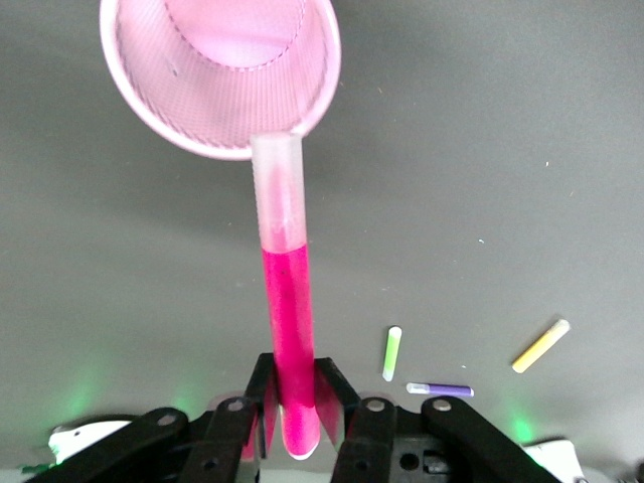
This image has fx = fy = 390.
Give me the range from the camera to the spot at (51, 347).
433 millimeters.

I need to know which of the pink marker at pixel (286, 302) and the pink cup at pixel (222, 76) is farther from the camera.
The pink cup.

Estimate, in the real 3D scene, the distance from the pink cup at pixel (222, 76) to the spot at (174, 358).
370 millimeters.

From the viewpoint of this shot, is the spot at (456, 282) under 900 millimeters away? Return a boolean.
True

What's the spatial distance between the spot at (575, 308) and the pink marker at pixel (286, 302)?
525 millimeters.

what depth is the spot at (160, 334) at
442 millimeters.

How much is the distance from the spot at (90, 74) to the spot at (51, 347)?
335 millimeters.

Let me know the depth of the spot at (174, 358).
481 millimeters.

